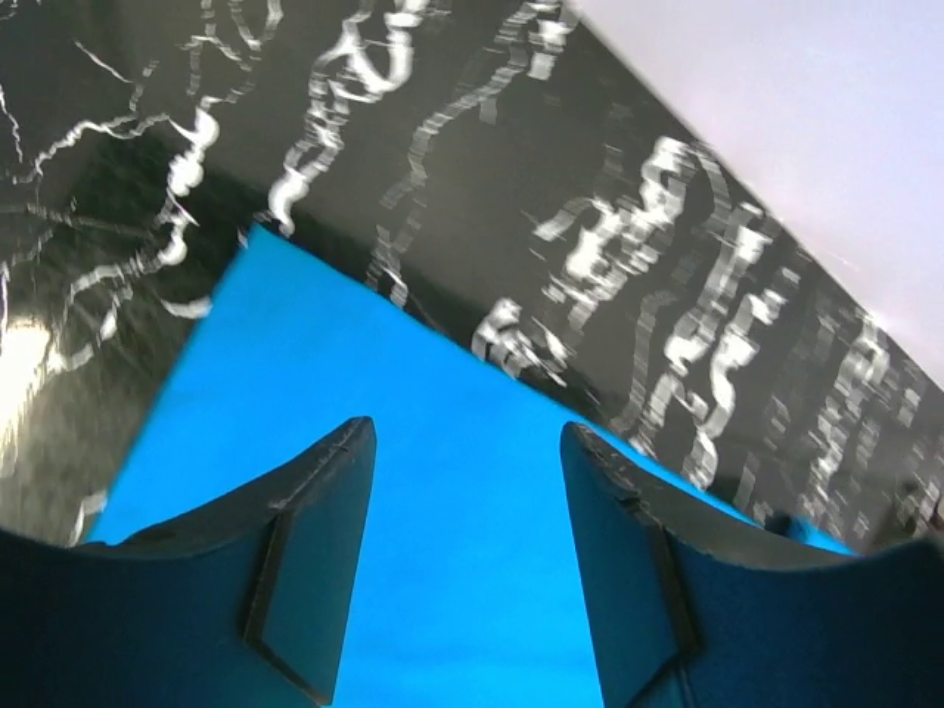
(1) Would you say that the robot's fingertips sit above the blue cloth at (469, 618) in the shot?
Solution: yes
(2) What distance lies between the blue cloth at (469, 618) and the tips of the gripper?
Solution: 17.0 centimeters
